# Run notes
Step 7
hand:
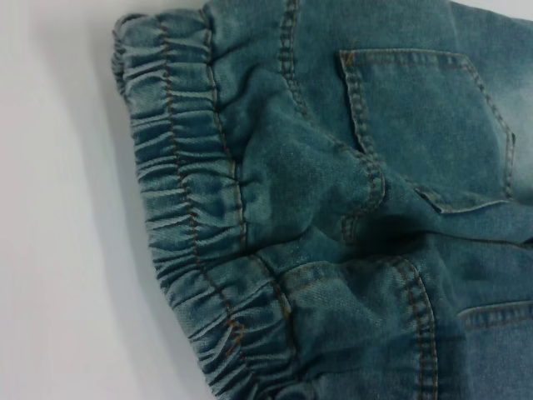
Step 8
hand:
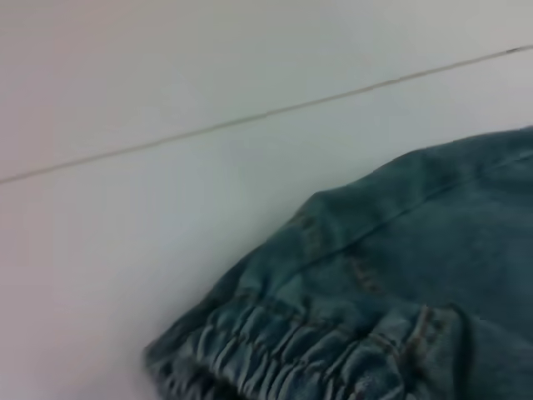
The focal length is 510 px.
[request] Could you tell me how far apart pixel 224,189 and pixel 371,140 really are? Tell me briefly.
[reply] 12.1 centimetres
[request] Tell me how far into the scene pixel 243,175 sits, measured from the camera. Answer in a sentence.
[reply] I'd say 34.3 centimetres.
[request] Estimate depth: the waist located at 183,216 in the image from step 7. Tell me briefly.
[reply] Depth: 22.4 centimetres.
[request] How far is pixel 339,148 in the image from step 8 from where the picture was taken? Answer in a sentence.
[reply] I'd say 37.0 centimetres.
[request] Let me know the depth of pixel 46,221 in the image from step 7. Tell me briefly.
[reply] Roughly 20.6 centimetres from the viewpoint.
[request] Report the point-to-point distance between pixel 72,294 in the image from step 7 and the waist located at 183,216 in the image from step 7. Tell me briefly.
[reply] Approximately 5.5 centimetres.
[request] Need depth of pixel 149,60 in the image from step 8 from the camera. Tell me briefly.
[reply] 40.8 centimetres from the camera.
